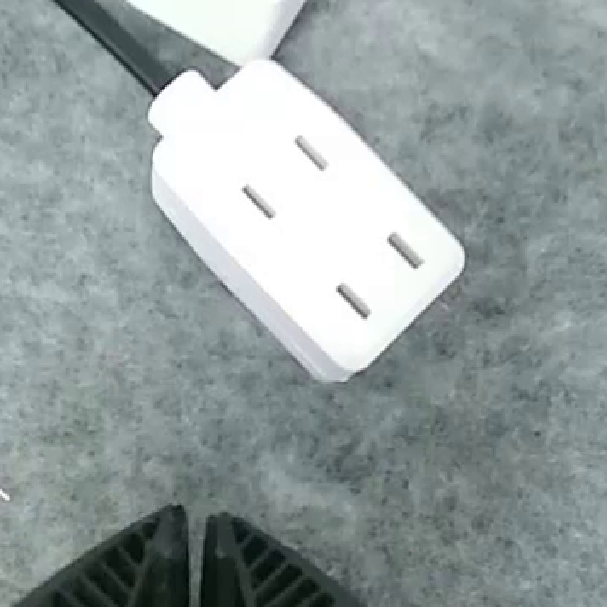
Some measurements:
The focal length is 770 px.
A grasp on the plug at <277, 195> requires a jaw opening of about 3.3cm.
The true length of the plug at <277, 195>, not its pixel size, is 5.8cm.
